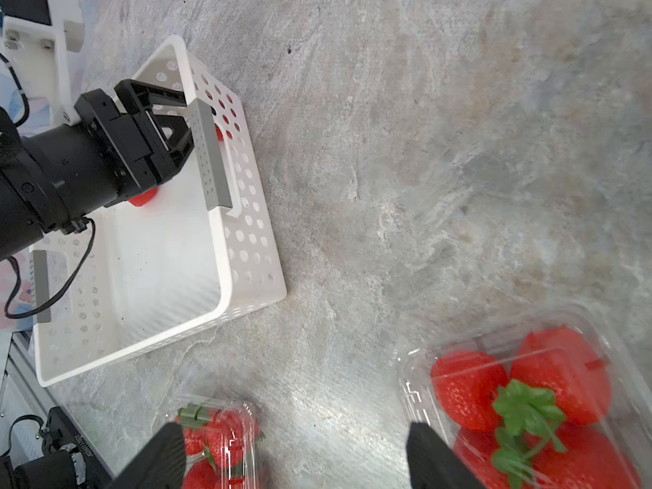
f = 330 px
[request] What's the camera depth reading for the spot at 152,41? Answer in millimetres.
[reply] It's 410 millimetres away.
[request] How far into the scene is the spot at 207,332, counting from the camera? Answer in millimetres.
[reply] I'd say 319 millimetres.
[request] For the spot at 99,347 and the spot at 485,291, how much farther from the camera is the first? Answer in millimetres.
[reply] The spot at 99,347 is farther by 158 millimetres.
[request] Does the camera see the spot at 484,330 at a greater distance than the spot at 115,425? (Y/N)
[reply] N.
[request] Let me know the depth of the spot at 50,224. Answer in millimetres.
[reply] Somewhere near 206 millimetres.
